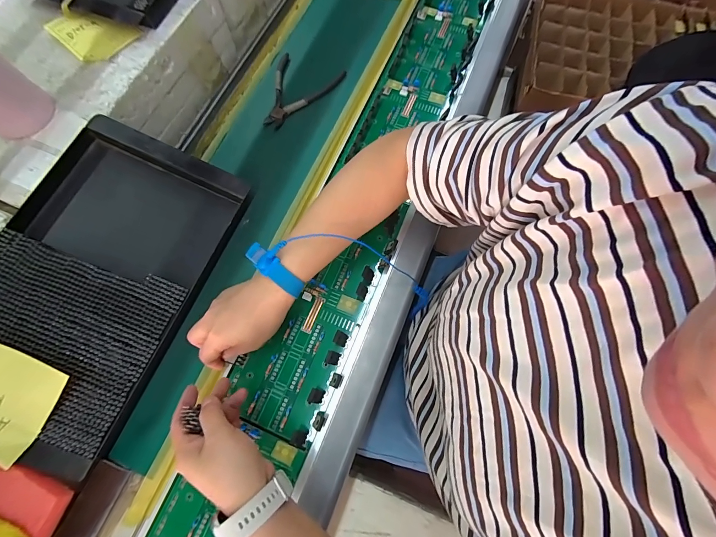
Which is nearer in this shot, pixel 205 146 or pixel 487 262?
pixel 487 262

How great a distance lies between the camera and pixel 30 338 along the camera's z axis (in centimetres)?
35.2

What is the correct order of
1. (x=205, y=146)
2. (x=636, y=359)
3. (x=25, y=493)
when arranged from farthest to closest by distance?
(x=205, y=146) > (x=25, y=493) > (x=636, y=359)

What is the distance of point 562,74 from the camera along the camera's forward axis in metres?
0.526

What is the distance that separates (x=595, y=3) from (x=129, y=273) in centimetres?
85.7

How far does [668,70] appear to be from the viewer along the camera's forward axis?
51.0 centimetres

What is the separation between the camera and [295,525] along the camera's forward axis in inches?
11.01

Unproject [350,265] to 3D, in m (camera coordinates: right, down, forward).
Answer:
(-0.011, -0.004, 0.433)

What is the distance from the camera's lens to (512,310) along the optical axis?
0.247 meters

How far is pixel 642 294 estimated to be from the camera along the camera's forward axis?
7.10 inches

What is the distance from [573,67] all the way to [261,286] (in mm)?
595

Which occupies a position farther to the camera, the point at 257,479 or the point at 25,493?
the point at 25,493

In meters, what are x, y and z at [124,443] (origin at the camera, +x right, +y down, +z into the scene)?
(-0.267, 0.200, 0.371)

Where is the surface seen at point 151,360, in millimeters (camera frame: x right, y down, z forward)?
(-236, 105, 371)

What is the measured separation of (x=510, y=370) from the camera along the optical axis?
0.778ft

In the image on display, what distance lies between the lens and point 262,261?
1.095 feet

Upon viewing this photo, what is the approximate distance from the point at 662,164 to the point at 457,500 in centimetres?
27.5

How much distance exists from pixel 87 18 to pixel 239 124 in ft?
0.827

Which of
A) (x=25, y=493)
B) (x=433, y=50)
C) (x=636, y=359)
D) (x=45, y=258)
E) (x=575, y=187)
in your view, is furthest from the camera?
(x=433, y=50)

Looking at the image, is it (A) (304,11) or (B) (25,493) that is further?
(A) (304,11)

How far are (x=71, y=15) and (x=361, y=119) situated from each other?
0.445 metres

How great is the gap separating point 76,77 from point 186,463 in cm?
53.8

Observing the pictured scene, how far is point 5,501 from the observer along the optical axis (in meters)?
0.319
